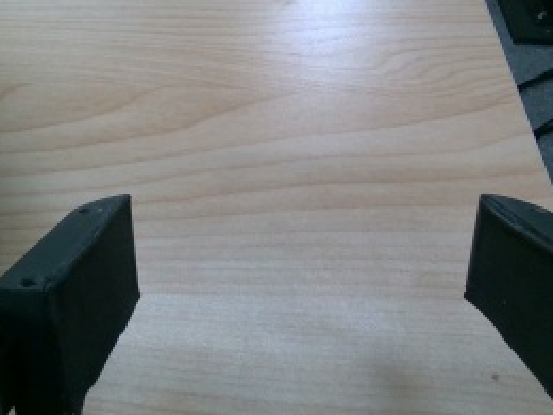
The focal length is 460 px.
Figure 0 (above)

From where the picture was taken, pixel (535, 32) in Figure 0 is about 1260 mm away.
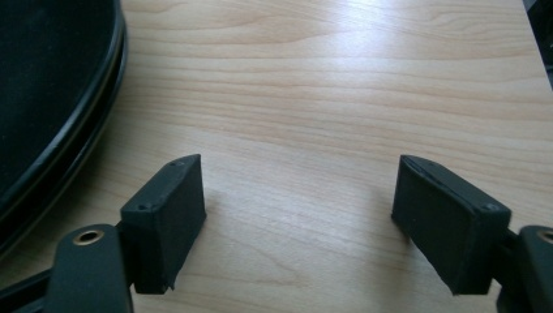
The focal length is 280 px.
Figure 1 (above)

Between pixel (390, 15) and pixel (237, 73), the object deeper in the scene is pixel (390, 15).
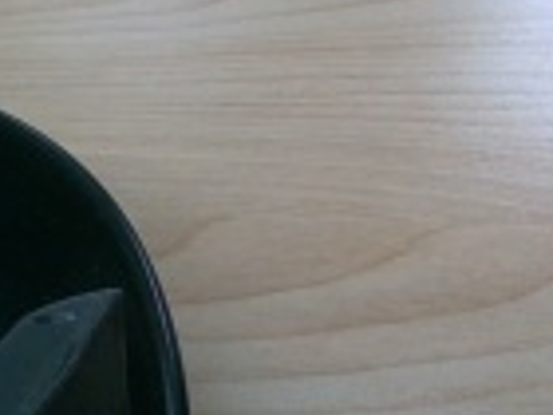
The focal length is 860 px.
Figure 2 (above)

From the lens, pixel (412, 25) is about 248 mm away.
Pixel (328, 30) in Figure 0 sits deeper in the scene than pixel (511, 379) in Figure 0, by 78 mm.
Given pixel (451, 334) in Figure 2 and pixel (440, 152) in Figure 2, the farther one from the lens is pixel (440, 152) in Figure 2.
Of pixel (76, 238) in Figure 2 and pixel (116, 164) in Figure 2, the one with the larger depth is pixel (116, 164) in Figure 2.
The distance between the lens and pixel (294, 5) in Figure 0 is 214 mm.
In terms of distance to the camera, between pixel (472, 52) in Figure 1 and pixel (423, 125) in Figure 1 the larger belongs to pixel (472, 52) in Figure 1.
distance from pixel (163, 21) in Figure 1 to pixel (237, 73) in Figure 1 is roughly 61 mm
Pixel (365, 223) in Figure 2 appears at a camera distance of 201 mm.
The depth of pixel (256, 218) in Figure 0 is 152 mm.
